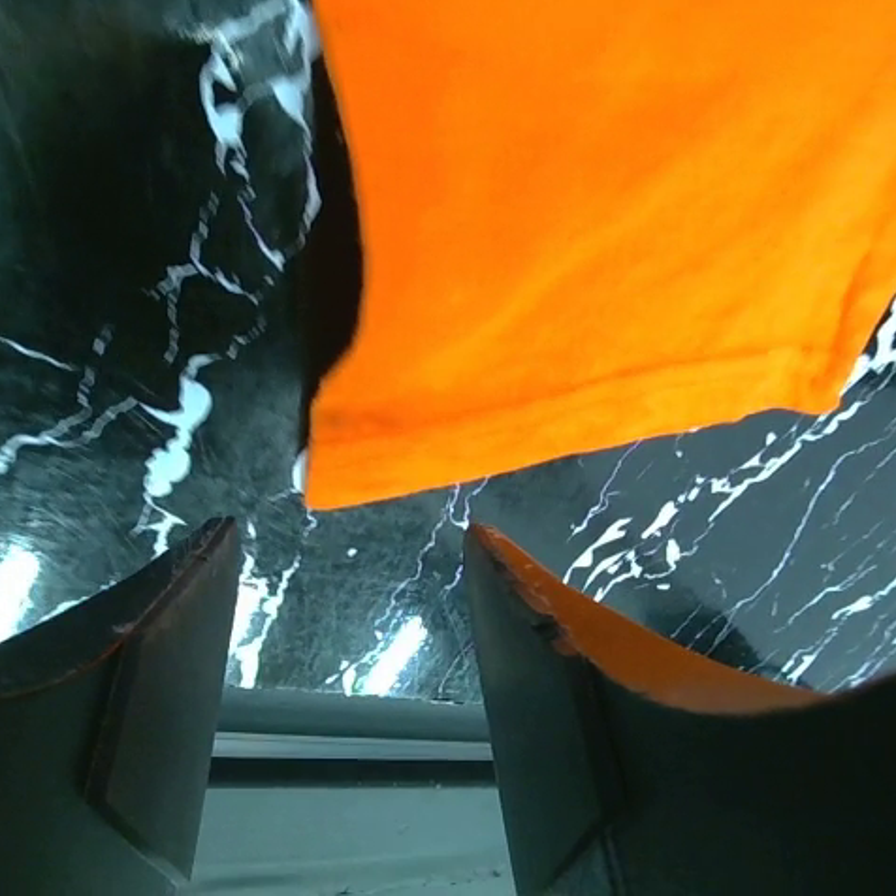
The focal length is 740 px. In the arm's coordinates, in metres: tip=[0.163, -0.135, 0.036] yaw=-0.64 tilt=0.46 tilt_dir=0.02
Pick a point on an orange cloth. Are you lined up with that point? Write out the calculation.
Orange cloth: at (648, 208)
Going straight down, the gripper lands at: (309, 472)
Error right in the picture ≈ 0.077 m
Error up in the picture ≈ 0.055 m
Picture right, in the arm's axes = (cos(yaw), sin(yaw)) = (cos(-0.64), sin(-0.64)) = (0.802, -0.597)
Picture up, in the arm's axes = (-sin(yaw), cos(yaw)) = (0.597, 0.802)
Move = error right × picture right + error up × picture up = 0.077 × (0.802, -0.597) + 0.055 × (0.597, 0.802) = (0.095, -0.002) m
Goal = tip + move = (0.163, -0.135) + (0.095, -0.002) = (0.258, -0.137) m
Distance to move = √(0.095² + (-0.002)²) = 0.095 m
Lined up (within 0.02 m)? 0.095 ≥ 0.02, so no
